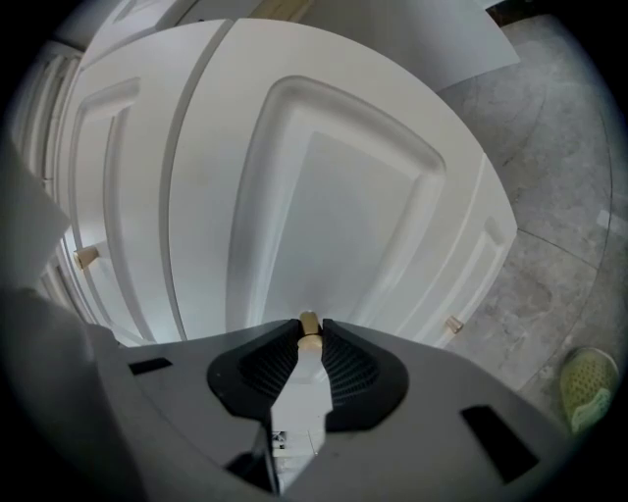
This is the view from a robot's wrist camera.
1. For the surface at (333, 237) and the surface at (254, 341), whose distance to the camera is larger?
the surface at (333, 237)
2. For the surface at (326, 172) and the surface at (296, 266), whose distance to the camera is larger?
the surface at (296, 266)
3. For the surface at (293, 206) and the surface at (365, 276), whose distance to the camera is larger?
the surface at (365, 276)
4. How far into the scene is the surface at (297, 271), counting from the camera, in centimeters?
10.4 centimeters
